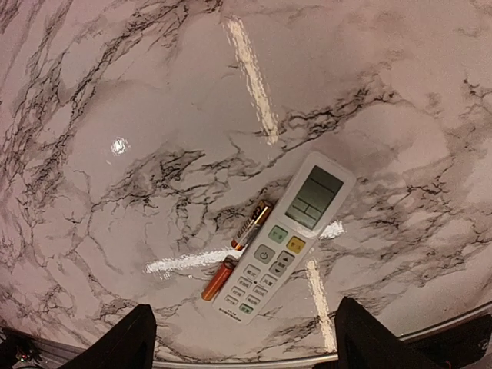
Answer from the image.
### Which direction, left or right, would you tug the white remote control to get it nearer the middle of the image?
left

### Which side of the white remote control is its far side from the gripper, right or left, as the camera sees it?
right

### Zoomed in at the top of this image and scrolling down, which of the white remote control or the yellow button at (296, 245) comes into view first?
the white remote control

